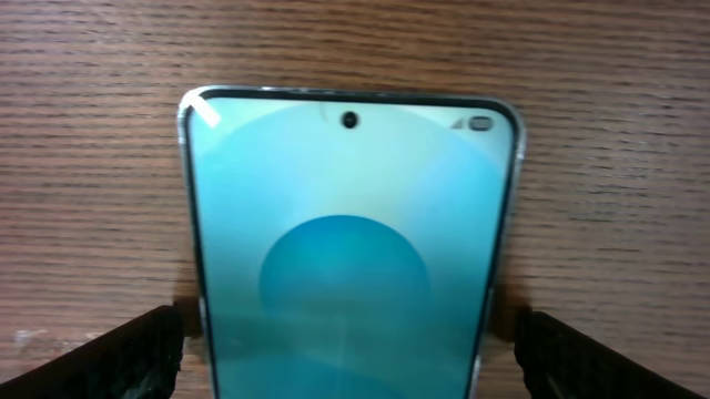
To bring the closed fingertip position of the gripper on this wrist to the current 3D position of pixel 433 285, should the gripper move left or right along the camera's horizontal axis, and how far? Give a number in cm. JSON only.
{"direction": "right", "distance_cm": 2.1}

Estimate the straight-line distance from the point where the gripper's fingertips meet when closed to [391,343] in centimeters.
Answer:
1.3

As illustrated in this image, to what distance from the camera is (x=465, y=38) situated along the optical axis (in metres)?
0.08

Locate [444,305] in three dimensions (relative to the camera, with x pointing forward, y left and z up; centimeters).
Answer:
(9.6, -2.4, -2.8)

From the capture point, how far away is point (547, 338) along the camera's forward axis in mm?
86

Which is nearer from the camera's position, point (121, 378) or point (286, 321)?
point (121, 378)

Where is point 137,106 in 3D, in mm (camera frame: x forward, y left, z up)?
(83, 51, 22)

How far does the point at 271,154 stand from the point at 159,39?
35mm

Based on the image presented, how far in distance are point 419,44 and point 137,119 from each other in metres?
0.07

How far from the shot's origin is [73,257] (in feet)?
0.31

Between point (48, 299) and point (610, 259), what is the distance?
154 millimetres

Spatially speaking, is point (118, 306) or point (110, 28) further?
point (118, 306)

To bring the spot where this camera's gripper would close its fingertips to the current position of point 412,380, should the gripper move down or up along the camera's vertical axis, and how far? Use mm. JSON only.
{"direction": "down", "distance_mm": 18}

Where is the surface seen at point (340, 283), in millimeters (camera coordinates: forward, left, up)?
(93, 4, -21)

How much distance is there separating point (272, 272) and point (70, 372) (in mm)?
43

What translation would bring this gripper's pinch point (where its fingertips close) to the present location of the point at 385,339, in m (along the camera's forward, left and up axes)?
(0.003, -0.009, -0.004)

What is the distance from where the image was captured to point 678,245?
0.09 metres

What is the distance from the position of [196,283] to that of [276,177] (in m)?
0.04

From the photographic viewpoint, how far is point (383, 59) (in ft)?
0.26

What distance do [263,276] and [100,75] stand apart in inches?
2.36

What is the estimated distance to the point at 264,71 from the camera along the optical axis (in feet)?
0.26

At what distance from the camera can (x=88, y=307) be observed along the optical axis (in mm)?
100

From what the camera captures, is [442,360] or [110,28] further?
[442,360]

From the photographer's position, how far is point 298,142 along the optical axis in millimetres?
82

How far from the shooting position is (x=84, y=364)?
63 mm
